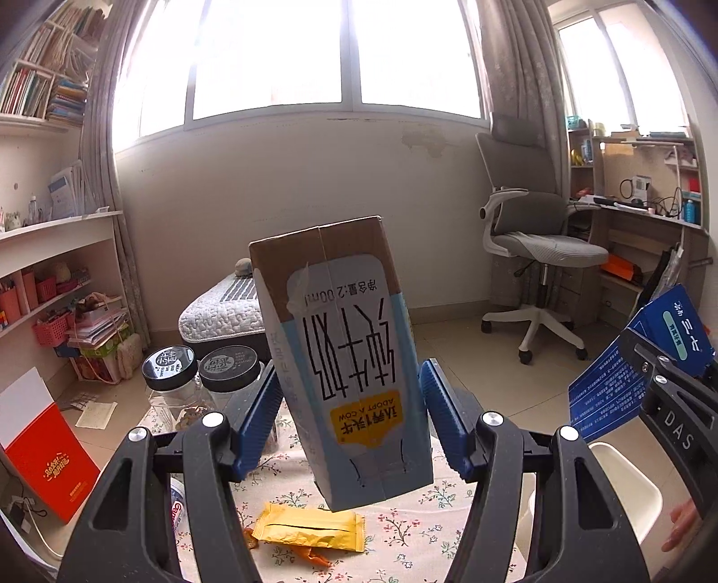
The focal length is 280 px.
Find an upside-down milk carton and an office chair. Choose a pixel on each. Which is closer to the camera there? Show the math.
Upside-down milk carton: pixel (346, 350), depth ≈ 9.2 cm
Office chair: pixel (534, 242), depth ≈ 87.6 cm
Comparison: 9.2 < 87.6
Closer to the camera: upside-down milk carton
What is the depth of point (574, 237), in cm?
113.7
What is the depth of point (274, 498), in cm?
29.7
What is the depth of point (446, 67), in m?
1.048
